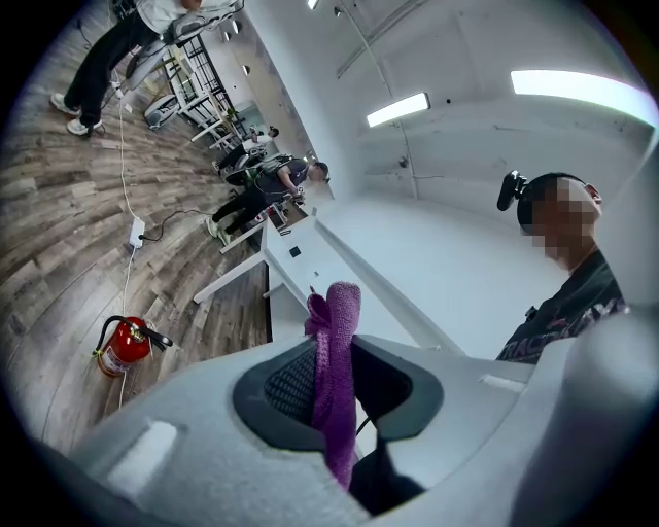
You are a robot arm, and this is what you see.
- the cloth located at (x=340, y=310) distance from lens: 0.105 m.
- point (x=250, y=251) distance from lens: 2.725 m.
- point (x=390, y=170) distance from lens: 2.762 m.
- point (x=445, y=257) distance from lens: 1.340 m.
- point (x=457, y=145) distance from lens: 1.388 m.
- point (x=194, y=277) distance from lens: 1.055 m.
